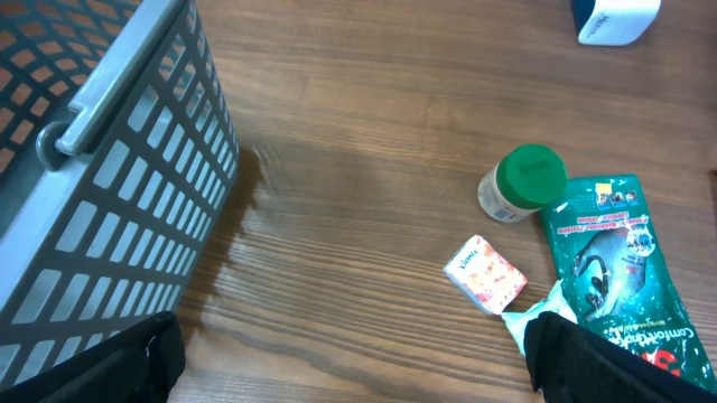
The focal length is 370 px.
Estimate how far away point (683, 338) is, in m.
0.393
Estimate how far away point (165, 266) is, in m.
0.306
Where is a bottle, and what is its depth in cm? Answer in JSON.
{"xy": [523, 184], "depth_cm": 36.7}
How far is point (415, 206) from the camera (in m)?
0.444
